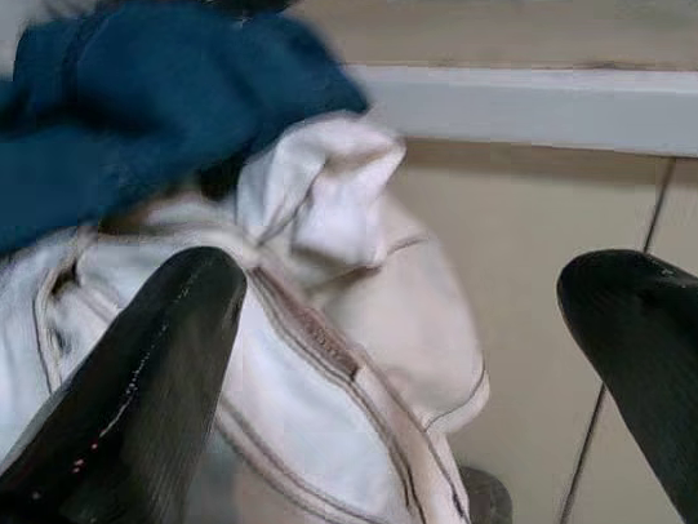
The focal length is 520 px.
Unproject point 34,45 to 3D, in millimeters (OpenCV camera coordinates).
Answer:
(-108, -74, 179)

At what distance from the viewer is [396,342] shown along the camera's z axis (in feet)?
0.760

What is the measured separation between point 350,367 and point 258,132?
0.098 metres

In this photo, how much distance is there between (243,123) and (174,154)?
33 millimetres

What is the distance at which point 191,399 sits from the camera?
0.080 m

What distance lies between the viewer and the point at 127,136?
0.178m

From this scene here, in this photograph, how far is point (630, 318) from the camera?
0.080 meters

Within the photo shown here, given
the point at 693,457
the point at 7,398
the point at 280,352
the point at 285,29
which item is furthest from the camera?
the point at 285,29

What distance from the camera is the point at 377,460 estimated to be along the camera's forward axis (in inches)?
6.74

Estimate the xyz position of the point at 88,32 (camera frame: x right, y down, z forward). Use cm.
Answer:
(-8.8, -7.8, 17.7)

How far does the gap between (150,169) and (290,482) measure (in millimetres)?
108

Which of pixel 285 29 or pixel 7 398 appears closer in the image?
pixel 7 398

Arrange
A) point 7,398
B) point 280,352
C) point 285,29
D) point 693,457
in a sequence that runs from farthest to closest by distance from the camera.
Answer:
point 285,29 > point 280,352 > point 7,398 > point 693,457

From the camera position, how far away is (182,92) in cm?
18.3

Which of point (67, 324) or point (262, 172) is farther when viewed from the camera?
point (262, 172)

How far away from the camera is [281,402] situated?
0.166 meters

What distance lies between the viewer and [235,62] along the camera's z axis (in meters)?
0.203

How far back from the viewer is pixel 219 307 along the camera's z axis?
0.308 feet

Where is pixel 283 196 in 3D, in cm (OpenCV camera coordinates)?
(-2.4, -2.4, 18.9)

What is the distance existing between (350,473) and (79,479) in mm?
121

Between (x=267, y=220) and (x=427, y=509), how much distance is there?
111 mm

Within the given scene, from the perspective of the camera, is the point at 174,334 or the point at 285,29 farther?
the point at 285,29

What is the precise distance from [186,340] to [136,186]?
112mm
